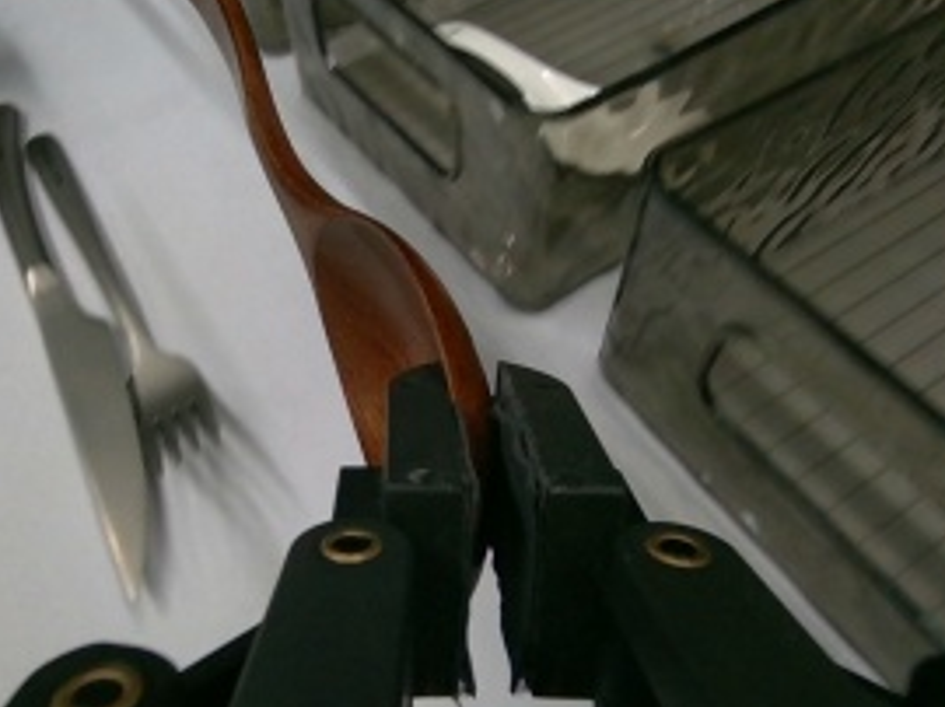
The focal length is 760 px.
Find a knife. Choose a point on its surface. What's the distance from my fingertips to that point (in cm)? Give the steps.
Where the fingertips would meet: pixel (455, 412), depth: about 11.2 cm
Knife: pixel (78, 337), depth: about 24.4 cm
Forward = object depth - fingertip depth = 24.4 - 11.2 = 13.2 cm
Right of the fingertips: about -11.0 cm
Down from the fingertips: about -1.6 cm
Total distance = sqrt(forward^2 + right^2 + down^2) = sqrt(13.2^2 + (-11.0)^2 + (-1.6)^2) = 17.3 cm
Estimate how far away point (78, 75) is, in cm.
33.2
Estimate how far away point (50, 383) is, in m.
0.241
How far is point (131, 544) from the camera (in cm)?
20.4
